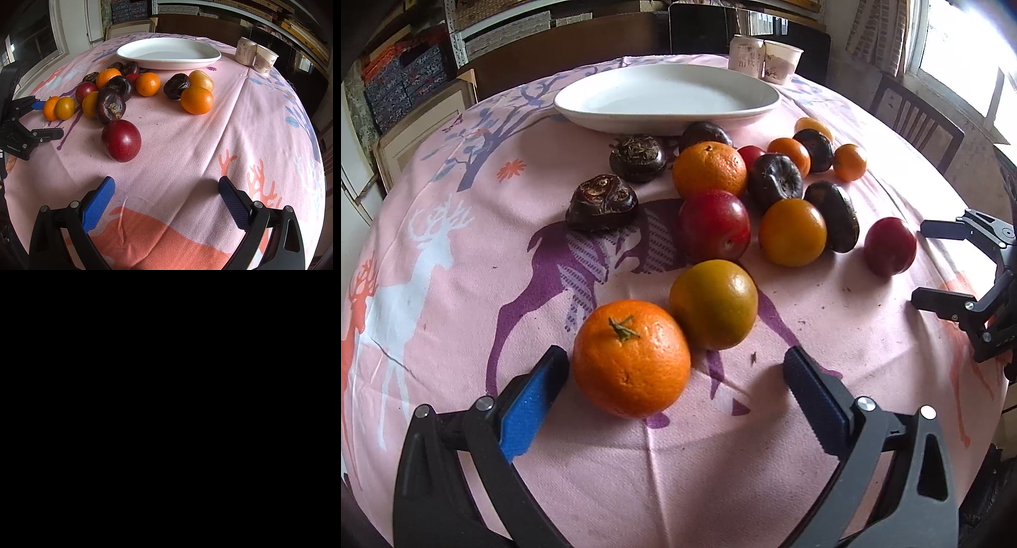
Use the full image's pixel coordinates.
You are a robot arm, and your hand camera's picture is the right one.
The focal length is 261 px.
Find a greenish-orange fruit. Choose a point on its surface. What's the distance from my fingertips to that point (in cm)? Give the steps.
Where the fingertips would meet: at (675, 345), depth: about 13.1 cm
Greenish-orange fruit: at (714, 304), depth: about 9.6 cm
Ahead = object depth - fingertip depth = 9.6 - 13.1 = -3.5 cm
Right of the fingertips: about 1.5 cm
Down from the fingertips: about -2.5 cm
Total distance = sqrt(ahead^2 + right^2 + down^2) = sqrt((-3.5)^2 + 1.5^2 + (-2.5)^2) = 4.6 cm
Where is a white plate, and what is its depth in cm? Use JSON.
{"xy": [667, 99], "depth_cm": 26.4}
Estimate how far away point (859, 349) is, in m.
0.111
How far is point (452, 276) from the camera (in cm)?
13.4
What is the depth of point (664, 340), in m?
0.085
